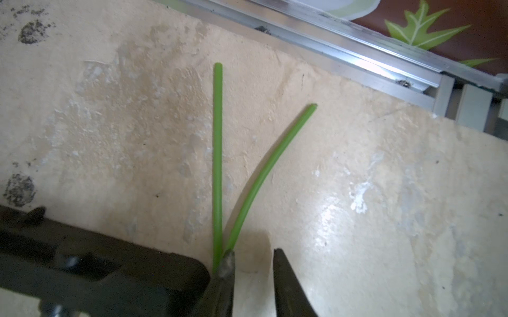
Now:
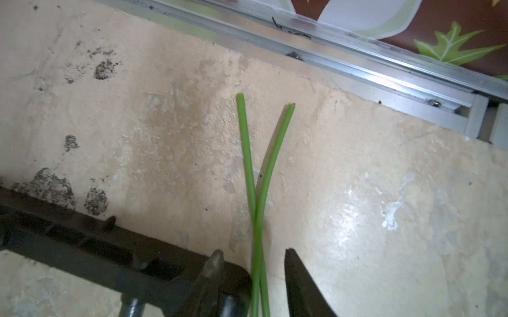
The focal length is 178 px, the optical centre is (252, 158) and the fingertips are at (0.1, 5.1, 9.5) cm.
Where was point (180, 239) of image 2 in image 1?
[125, 232]
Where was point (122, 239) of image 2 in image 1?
[48, 234]
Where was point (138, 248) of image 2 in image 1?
[67, 243]
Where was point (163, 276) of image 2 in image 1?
[94, 275]
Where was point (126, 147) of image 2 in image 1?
[59, 125]
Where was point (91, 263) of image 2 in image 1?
out of view
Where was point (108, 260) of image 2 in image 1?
[23, 258]
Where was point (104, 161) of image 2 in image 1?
[31, 141]
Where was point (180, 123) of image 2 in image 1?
[126, 97]
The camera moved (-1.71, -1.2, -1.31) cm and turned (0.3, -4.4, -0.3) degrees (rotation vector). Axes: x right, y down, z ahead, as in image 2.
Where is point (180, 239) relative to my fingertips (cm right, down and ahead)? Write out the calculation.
Same point in image 1: (125, 232)
Lens distortion: small
With the camera's turn undone = (125, 232) rotated by (-0.3, 4.4, 0.3) degrees = (144, 229)
Parallax in x = 144 - 180 = -36 px
Pixels from centre = 144 - 252 = -108 px
Depth = (focal length × move right - pixels from centre × move ahead) / parallax = (178 × (-1.71) - (-108) × (-1.31)) / (-36) = (-304.38 - 141.48) / (-36) = -445.86 / (-36) = 12.4 cm
Right of the camera ≈ -5.0 cm
Down from the camera ≈ 5.3 cm
From the fingertips = (right, down, depth) - fingertips = (-5.0, 5.3, 12.4) - (0.1, 5.1, 9.5) = (-5.1, 0.2, 2.9) cm
Between the fingers? no
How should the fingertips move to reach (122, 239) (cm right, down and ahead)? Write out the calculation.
Same point in image 1: (48, 234)
Lens distortion: small
With the camera's turn undone = (48, 234) rotated by (-0.3, 4.4, 0.3) degrees = (76, 228)
Parallax in x = 76 - 122 = -46 px
Pixels from centre = 76 - 252 = -176 px
Depth = (focal length × move right - pixels from centre × move ahead) / parallax = (178 × (-1.71) - (-176) × (-1.31)) / (-46) = (-304.38 - 230.56) / (-46) = -534.94 / (-46) = 11.6 cm
Right of the camera ≈ -8.5 cm
Down from the camera ≈ 5.0 cm
From the fingertips = (right, down, depth) - fingertips = (-8.5, 5.0, 11.6) - (0.1, 5.1, 9.5) = (-8.6, -0.1, 2.1) cm
Between the fingers? no
